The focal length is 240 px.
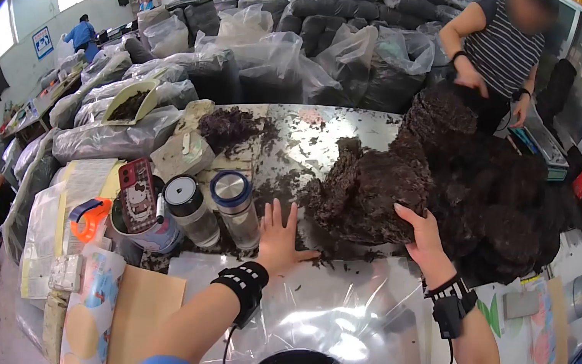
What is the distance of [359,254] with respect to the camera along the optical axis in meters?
0.506

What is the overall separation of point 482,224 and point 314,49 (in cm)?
205.4

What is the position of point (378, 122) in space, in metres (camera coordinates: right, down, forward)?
(0.311, -0.218, 0.793)

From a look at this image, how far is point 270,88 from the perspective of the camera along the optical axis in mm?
1250

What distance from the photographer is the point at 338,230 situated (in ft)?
1.440

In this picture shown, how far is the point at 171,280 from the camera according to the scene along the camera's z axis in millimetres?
422

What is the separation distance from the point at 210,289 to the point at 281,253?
0.170m

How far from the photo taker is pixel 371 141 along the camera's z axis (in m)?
0.724

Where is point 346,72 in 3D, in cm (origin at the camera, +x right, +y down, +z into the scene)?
(39.6, -82.0, 159.0)

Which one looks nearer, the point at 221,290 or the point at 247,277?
the point at 221,290

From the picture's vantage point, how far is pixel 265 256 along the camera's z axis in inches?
16.71

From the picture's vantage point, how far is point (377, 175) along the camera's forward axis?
1.288 ft

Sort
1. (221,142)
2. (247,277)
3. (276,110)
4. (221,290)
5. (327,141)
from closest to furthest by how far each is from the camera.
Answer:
(221,290) < (247,277) < (221,142) < (327,141) < (276,110)

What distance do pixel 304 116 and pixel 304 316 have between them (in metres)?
0.619

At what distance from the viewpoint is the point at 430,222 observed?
1.182ft

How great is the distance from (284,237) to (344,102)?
4.799 ft

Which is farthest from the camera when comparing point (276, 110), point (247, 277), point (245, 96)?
point (245, 96)

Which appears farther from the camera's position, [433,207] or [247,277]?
[433,207]

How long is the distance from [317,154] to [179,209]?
0.430 metres

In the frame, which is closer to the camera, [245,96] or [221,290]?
[221,290]

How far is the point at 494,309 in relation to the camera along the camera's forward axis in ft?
1.131

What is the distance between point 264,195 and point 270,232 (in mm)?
129

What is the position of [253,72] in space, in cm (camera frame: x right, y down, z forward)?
(-22.1, -63.5, 125.6)
